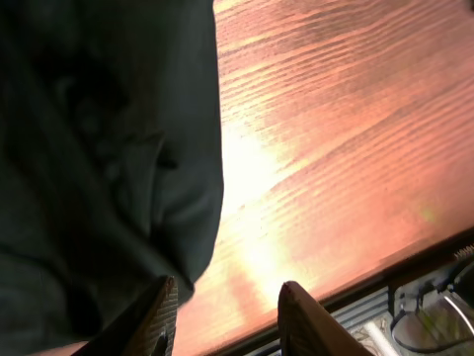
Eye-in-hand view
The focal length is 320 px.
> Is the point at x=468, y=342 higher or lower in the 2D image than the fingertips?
lower
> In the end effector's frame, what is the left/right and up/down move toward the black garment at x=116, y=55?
left 50 millimeters; up 59 millimeters
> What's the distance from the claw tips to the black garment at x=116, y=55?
112 millimeters
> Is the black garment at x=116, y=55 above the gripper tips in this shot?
yes
